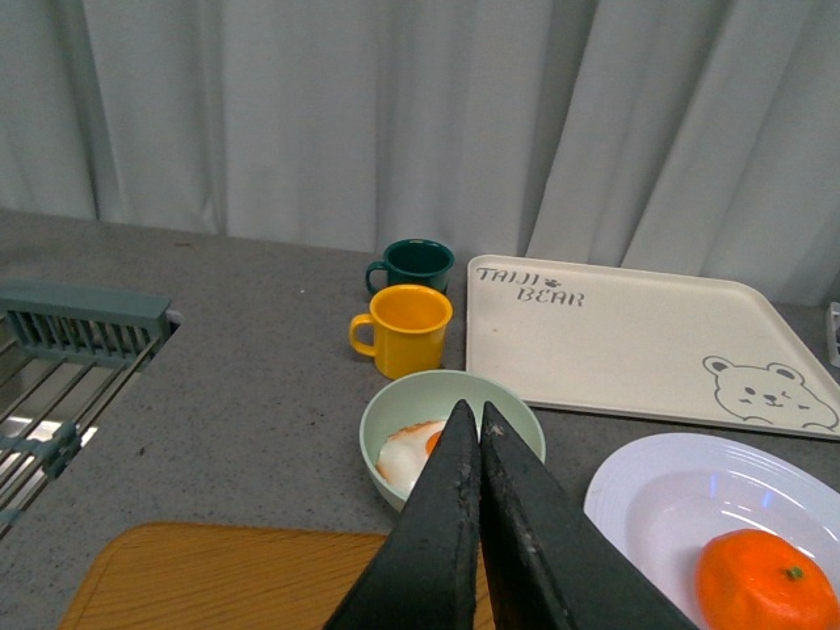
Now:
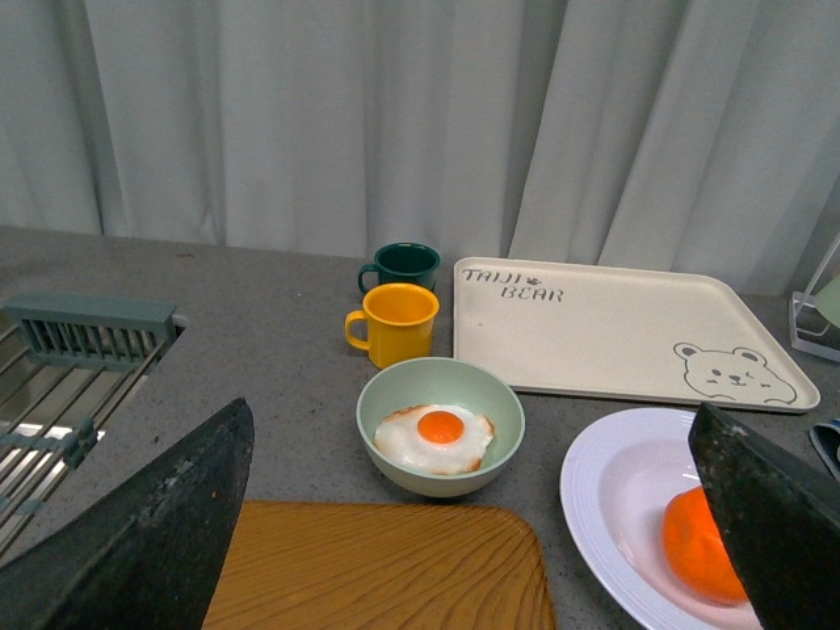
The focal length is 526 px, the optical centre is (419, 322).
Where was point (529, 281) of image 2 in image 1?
[548, 283]
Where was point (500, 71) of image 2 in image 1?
[526, 55]
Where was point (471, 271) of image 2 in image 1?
[486, 269]
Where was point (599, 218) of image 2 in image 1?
[625, 217]
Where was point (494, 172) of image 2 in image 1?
[514, 165]
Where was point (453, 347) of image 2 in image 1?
[465, 354]
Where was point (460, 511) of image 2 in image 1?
hidden
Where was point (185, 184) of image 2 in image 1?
[185, 169]
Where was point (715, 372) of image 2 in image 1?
[749, 390]
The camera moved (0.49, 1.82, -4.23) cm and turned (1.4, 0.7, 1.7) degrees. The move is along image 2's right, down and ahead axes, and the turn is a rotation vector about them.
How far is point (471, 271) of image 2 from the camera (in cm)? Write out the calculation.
In image 1: (486, 269)
Lens distortion: small
Corrected for the turn = (486, 269) rotated by (-1.4, -0.7, -1.7) degrees = (478, 280)
Shift in y = 280 - 271 = 9 px, too small to triangulate
Estimated depth ≈ 73.3 cm
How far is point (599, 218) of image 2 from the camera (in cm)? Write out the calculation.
In image 1: (625, 217)
Lens distortion: small
Corrected for the turn = (625, 217) rotated by (-1.4, -0.7, -1.7) degrees = (614, 225)
Shift in x = 614 - 599 = 15 px
Pixels from centre = 614 - 419 = 195 px
Depth = (focal length × move right - pixels from centre × move ahead) / shift = (526 × 0.49 - 195 × (-4.23)) / 15 = (257.74 - (-824.85)) / 15 = 1082.59 / 15 = 72.2 cm
